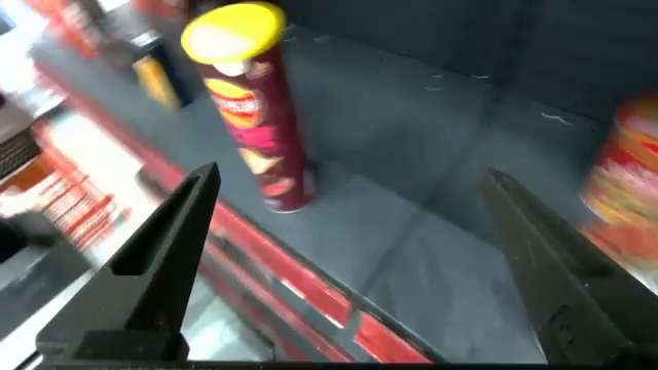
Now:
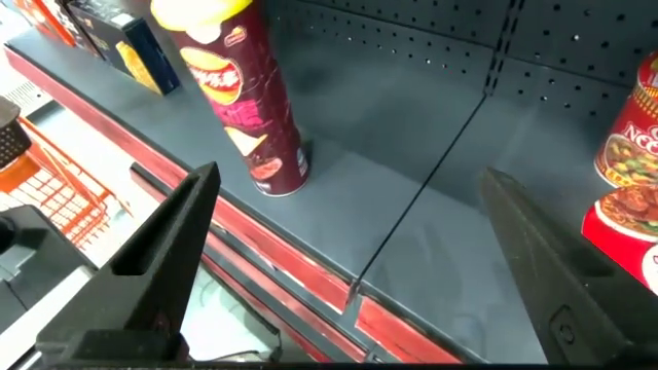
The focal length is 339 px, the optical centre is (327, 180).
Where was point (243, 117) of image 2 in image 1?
[257, 140]
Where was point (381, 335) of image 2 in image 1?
[379, 350]
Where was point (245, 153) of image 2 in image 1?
[256, 172]
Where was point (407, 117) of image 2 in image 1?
[409, 143]
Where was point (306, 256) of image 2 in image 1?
[306, 269]
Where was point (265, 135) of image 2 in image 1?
[278, 157]
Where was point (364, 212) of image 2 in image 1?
[366, 232]
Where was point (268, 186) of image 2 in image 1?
[276, 203]
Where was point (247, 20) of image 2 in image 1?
[272, 58]
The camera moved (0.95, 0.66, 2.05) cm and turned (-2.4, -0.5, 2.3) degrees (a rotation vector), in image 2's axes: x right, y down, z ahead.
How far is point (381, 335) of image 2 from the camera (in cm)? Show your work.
In image 1: (379, 350)
Lens distortion: small
Corrected for the turn = (379, 350) rotated by (2.4, 0.5, -2.3) degrees = (387, 331)
Disparity in x = 387 - 381 = 6 px, too small to triangulate
Estimated depth ≈ 30.6 cm
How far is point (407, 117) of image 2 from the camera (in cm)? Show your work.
In image 1: (409, 143)
Lens distortion: small
Corrected for the turn = (409, 143) rotated by (2.4, 0.5, -2.3) degrees = (411, 125)
Disparity in y = 125 - 117 = 8 px, too small to triangulate
Estimated depth ≈ 42.0 cm
